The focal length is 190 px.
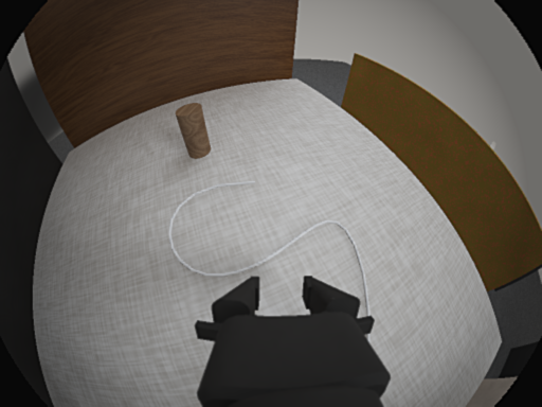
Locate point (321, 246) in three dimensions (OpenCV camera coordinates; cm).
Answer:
(5.4, 4.6, 19.2)

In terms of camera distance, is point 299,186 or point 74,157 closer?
point 299,186

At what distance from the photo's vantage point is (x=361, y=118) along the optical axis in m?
0.583

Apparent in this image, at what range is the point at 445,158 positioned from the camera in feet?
1.111

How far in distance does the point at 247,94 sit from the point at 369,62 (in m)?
0.430

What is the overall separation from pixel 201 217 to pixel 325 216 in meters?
0.144

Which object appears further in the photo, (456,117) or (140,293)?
(456,117)

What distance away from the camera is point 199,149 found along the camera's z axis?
9.88 inches

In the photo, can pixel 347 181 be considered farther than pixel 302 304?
Yes

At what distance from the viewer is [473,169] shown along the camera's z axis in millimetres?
261

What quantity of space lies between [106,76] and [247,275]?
1.851 ft

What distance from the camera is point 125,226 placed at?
0.193 m

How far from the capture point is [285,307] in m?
0.156

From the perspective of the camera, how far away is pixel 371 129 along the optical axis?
56.5 centimetres

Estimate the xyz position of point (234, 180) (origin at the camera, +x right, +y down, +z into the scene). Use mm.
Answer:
(-47, -30, 239)

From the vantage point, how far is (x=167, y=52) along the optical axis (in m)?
0.311

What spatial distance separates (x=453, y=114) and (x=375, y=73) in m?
0.285

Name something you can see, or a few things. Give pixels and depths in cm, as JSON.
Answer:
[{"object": "cylinder", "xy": [194, 129], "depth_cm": 22.2}]
